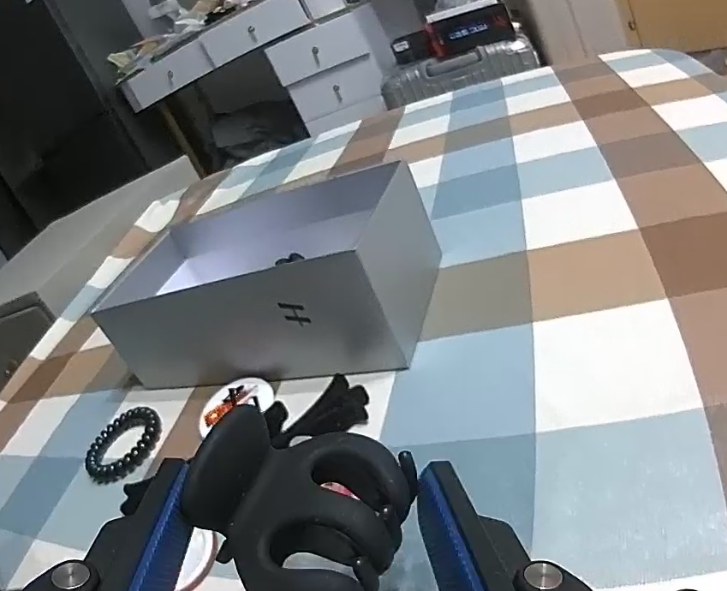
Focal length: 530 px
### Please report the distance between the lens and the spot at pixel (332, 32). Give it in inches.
63.3 inches

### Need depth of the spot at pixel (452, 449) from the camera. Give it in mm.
190 millimeters

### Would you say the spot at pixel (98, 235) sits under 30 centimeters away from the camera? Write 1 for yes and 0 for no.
0

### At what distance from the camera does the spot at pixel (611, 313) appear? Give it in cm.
21.3 centimeters

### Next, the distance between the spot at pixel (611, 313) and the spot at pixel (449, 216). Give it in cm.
15.7 centimeters

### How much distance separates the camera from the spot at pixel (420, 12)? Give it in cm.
181.3 centimeters

